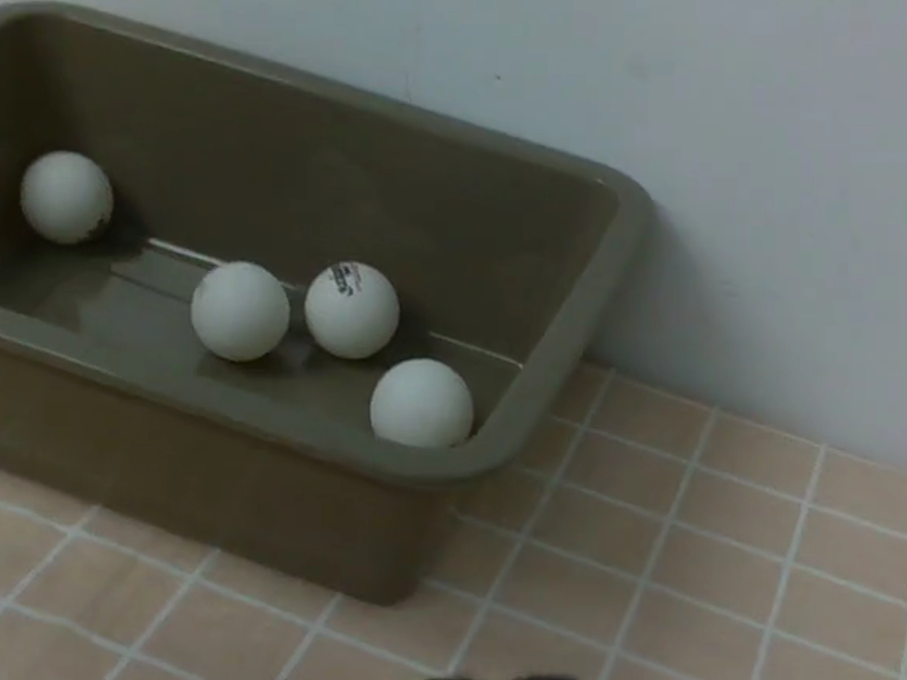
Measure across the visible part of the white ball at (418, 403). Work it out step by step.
Real size ≈ 3.9 cm
Endpoints: (370, 403), (471, 403)
Size in pixels = 471 - 370 = 101 px
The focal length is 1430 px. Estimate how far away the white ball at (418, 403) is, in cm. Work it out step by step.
Depth = focal length * real size / size in pixels = 1430 * 3.9 / 101 = 55.2 cm
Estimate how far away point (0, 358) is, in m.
0.464
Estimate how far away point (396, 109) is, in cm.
59.8
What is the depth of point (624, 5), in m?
0.550
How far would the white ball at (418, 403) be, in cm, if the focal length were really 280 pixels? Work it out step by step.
Depth = focal length * real size / size in pixels = 280 * 3.9 / 101 = 10.8 cm
